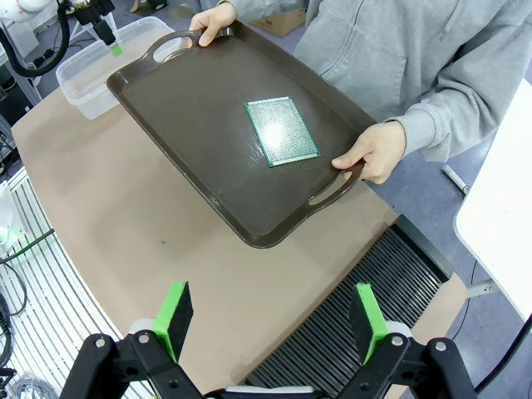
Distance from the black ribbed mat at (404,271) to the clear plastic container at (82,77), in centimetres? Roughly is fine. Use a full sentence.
The clear plastic container at (82,77) and the black ribbed mat at (404,271) sit about 97 cm from each other.
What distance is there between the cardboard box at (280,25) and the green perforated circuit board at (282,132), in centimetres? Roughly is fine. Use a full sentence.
Taking depth into account, the cardboard box at (280,25) and the green perforated circuit board at (282,132) are 188 cm apart.
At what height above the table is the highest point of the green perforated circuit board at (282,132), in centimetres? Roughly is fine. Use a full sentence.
The top of the green perforated circuit board at (282,132) is 18 cm above the table.
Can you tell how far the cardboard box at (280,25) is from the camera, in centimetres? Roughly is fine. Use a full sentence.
The distance from the camera to the cardboard box at (280,25) is 192 cm.
